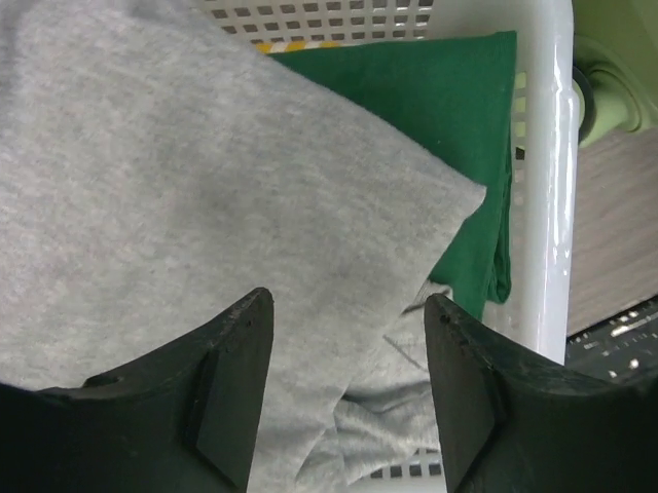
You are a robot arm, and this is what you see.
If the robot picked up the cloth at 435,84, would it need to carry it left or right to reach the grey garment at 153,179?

Left

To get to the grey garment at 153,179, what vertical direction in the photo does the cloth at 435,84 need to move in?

Down

